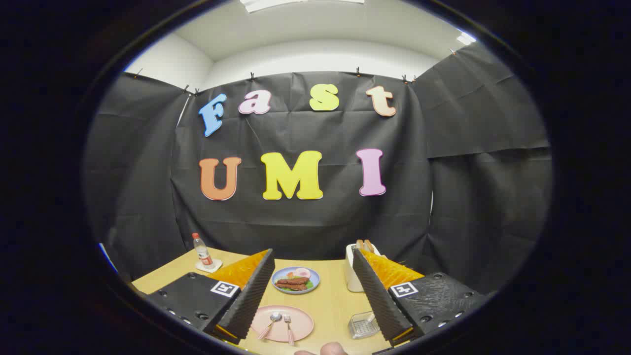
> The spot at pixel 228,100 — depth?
0.824 metres.
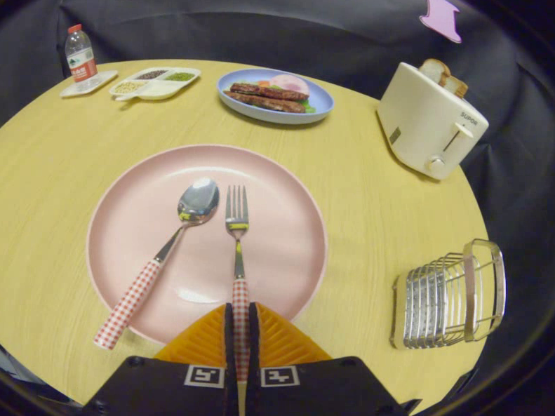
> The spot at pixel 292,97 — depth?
0.313 metres.
